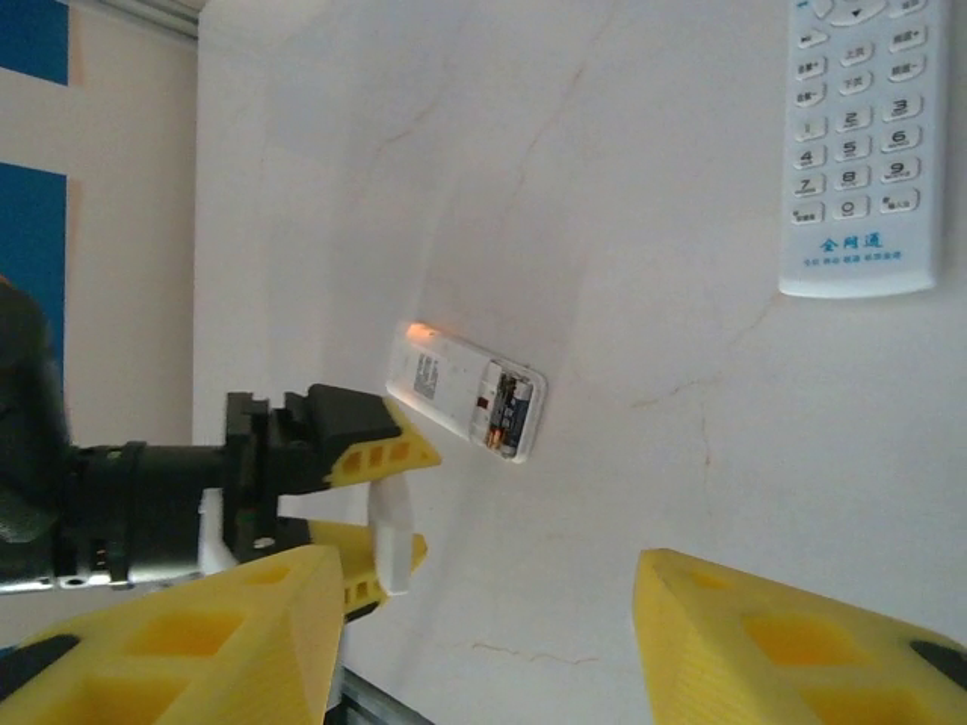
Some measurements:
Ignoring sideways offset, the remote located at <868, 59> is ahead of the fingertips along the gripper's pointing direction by 16 centimetres.
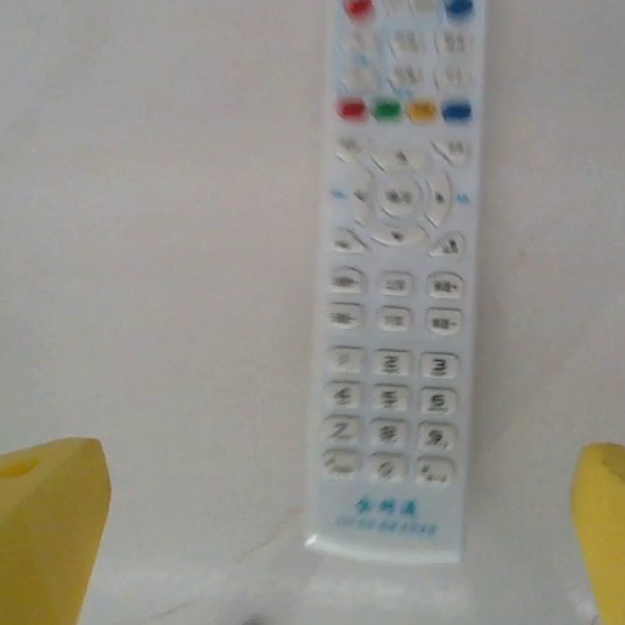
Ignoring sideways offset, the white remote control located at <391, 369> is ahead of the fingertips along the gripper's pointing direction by 8 centimetres.
